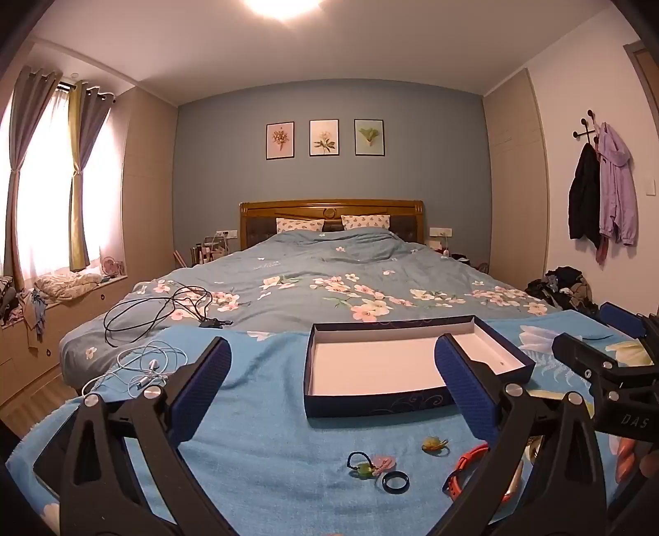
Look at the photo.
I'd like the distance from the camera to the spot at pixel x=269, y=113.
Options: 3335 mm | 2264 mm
2264 mm
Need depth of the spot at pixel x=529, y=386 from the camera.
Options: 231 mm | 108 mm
231 mm
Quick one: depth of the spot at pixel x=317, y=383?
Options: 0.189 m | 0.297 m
0.297 m
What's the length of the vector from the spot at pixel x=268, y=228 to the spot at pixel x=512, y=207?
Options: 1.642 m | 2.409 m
2.409 m
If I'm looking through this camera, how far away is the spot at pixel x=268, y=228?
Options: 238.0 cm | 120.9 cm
238.0 cm
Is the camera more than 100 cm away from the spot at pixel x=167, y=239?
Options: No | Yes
Yes
